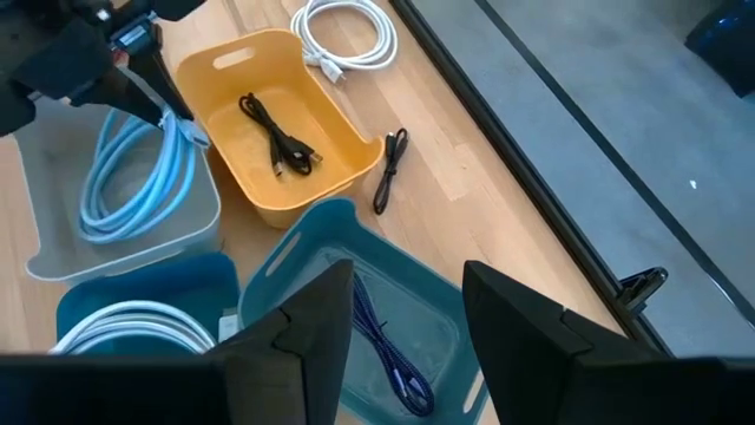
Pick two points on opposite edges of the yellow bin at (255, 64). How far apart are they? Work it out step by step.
Physical span ≈ 13.8 cm
Opposite edges: (221, 155), (322, 91)
Span in pixels = √((322 − 221)² + (155 − 91)²) = 120 px
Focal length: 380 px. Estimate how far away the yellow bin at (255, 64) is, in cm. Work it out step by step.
Depth = focal length × physical span / span in pixels = 380 × 13.8 / 120 = 43.7 cm
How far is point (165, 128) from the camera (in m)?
0.34
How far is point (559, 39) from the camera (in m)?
2.01
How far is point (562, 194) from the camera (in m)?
1.57
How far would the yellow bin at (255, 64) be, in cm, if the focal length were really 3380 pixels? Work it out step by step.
Depth = focal length × physical span / span in pixels = 3380 × 13.8 / 120 = 388.7 cm
